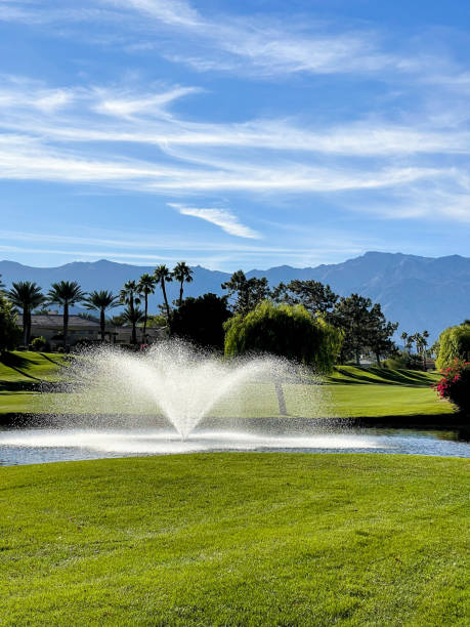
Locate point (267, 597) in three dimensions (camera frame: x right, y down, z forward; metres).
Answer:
(0.39, 3.40, 7.16)

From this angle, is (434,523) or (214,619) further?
(434,523)

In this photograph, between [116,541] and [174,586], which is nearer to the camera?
[174,586]

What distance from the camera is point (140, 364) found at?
194 ft

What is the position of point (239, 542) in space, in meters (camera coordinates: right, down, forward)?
(0.06, 3.51, 9.20)

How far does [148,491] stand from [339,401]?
108 ft

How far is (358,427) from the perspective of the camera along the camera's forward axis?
3027 centimetres

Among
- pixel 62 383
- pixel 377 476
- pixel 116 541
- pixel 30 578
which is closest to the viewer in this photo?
pixel 30 578

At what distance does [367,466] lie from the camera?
16.5 metres

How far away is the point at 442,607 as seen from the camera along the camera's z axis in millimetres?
7113

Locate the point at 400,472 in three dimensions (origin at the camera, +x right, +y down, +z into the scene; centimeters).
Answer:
(432, 415, 1562)

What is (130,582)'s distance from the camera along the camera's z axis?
7.56m

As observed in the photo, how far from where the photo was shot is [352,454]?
63.1ft

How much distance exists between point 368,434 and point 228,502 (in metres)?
16.4

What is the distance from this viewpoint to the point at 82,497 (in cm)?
1259

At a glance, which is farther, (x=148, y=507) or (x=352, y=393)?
(x=352, y=393)

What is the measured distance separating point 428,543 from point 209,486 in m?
5.72

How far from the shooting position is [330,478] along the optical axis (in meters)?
14.5

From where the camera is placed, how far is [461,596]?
7375 mm

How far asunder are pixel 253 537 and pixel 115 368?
2569 inches

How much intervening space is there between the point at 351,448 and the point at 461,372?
14.3 m

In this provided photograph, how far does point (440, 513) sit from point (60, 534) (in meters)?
6.80

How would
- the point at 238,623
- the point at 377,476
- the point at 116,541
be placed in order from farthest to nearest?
the point at 377,476 > the point at 116,541 > the point at 238,623
